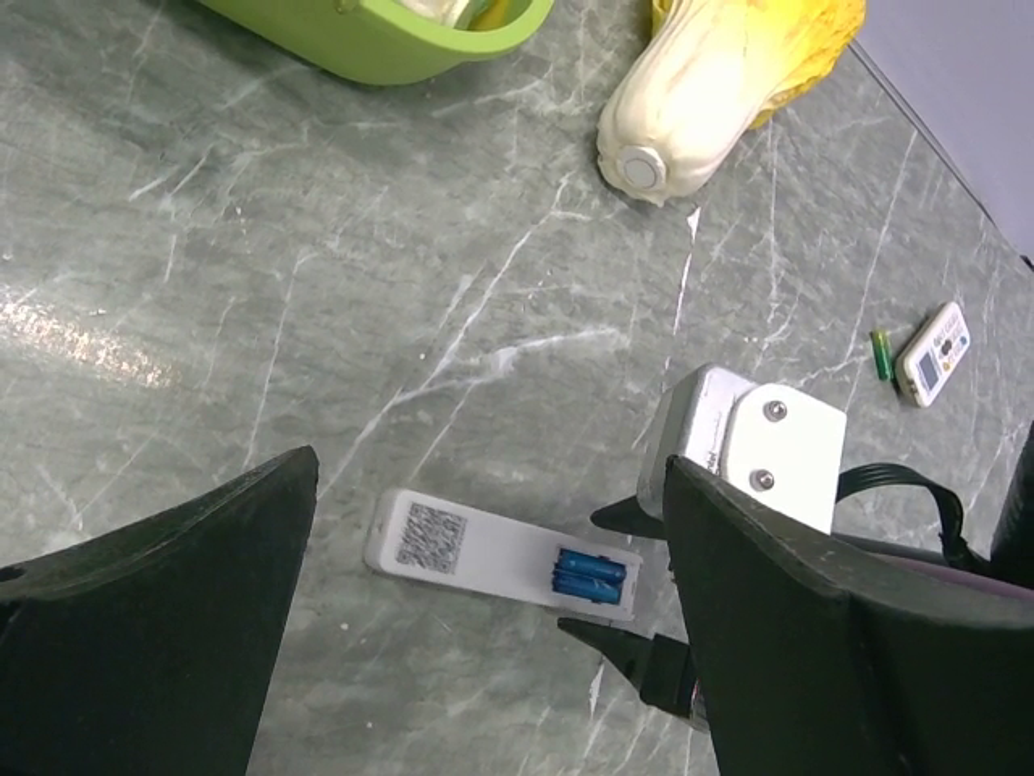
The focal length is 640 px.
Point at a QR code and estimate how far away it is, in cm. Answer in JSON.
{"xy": [432, 534], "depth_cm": 27.4}
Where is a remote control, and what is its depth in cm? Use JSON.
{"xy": [934, 351], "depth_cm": 56.4}
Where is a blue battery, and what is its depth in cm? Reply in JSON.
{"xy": [572, 561], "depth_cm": 31.3}
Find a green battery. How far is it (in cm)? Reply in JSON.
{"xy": [881, 343], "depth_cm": 54.9}
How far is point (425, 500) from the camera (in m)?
0.274
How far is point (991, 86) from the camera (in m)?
0.621
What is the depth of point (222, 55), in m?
0.269
